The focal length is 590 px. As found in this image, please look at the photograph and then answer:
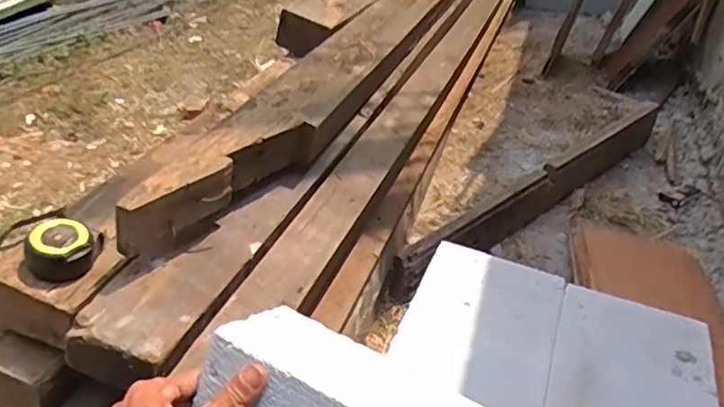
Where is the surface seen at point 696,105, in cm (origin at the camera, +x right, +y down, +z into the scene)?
(95.0, -27.9, 164.7)

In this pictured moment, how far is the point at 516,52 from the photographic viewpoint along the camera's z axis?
82.47 inches

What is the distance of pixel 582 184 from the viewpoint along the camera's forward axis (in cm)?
143.3

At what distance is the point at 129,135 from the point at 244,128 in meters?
1.045

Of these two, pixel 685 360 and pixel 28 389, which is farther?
pixel 685 360

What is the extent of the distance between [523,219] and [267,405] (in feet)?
3.315

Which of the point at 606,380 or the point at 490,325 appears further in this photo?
the point at 490,325

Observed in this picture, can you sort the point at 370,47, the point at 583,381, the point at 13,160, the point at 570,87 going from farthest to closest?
the point at 570,87
the point at 13,160
the point at 370,47
the point at 583,381

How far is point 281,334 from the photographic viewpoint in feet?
1.562

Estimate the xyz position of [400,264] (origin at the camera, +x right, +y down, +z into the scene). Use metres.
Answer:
(0.073, 0.116, 1.114)

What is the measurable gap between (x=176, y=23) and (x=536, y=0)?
4.686ft

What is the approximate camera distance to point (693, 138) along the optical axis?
155.9cm

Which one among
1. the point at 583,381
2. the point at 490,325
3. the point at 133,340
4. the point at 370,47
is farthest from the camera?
the point at 370,47

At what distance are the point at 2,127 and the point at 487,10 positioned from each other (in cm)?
138.7

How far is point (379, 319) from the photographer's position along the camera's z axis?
1.137 meters

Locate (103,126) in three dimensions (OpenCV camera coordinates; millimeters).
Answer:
(-745, -223, 1710)

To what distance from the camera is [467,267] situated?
84.1 centimetres

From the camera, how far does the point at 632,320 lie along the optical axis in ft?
2.509

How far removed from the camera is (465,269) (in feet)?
2.750

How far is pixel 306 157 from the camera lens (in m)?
0.848

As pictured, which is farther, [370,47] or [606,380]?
[370,47]

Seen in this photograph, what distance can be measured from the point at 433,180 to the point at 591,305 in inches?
29.23

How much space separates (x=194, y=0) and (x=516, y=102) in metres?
1.387
